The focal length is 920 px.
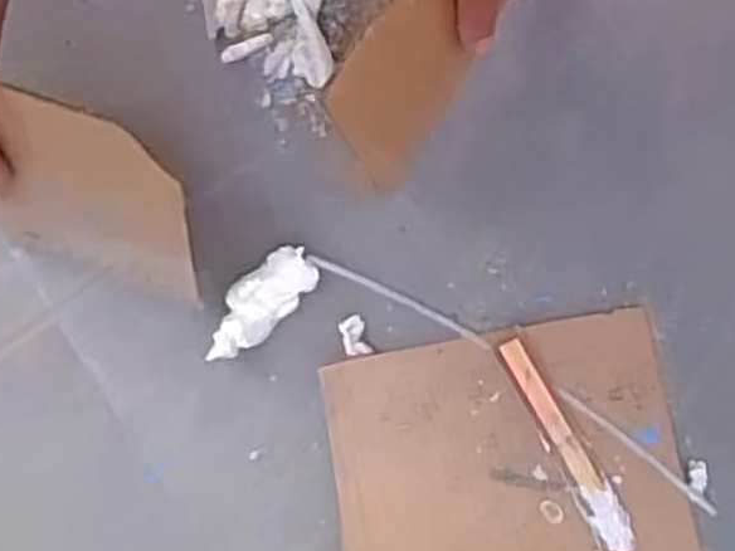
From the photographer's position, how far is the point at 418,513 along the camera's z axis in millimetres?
513

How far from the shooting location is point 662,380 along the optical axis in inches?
20.33

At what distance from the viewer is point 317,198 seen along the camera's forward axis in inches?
21.91

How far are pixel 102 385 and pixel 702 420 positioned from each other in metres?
0.345

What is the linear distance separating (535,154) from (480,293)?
9.3 centimetres

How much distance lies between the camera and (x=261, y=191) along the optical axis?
55.9 cm

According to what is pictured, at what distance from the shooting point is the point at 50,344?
1.832 ft

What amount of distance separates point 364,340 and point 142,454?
0.469 ft

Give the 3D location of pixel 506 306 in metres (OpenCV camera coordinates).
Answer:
(0.082, 0.018, 0.532)

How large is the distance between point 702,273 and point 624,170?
7.7 centimetres

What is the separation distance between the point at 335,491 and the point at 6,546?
0.619ft

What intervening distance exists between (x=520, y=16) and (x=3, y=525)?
425 millimetres

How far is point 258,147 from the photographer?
0.564 metres

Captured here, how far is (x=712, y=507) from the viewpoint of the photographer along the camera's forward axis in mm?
498

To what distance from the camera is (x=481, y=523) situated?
0.509 metres

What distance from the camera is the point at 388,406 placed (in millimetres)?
523

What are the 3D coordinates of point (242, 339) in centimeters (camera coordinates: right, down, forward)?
(-6.8, 3.5, 52.3)

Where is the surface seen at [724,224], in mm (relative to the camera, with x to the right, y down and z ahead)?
(216, -31, 540)
